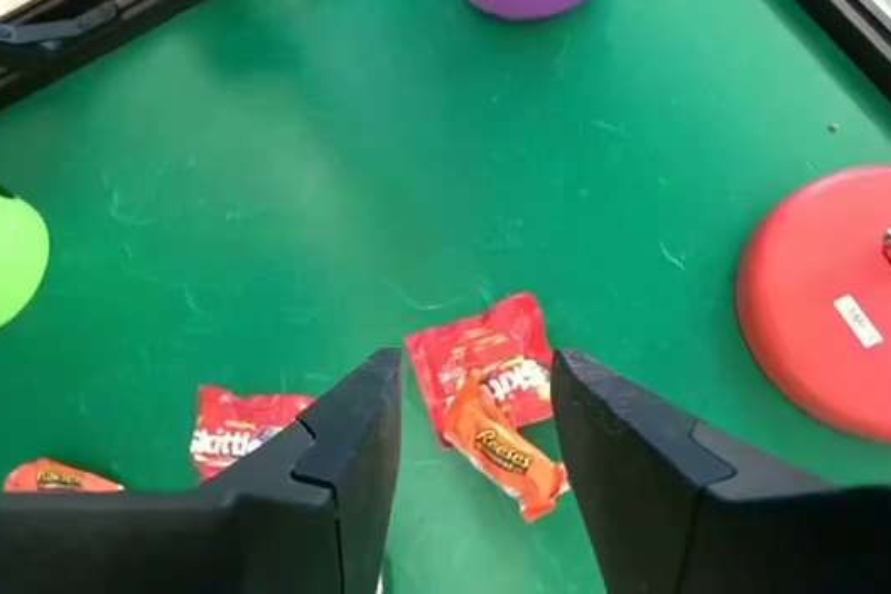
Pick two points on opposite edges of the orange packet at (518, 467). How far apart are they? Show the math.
True size ≈ 7.6 cm
Edges: (454, 397), (554, 506)
Size in the image = sqrt((554 - 454)^2 + (506 - 397)^2) = 148 px
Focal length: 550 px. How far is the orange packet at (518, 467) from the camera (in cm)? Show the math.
Depth = focal length * true size / size in the image = 550 * 7.6 / 148 = 28.2 cm
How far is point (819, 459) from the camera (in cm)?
28.3
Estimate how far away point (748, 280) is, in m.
0.298
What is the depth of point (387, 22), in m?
0.412
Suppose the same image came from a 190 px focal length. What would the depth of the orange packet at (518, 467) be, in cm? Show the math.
Depth = focal length * true size / size in the image = 190 * 7.6 / 148 = 9.8 cm
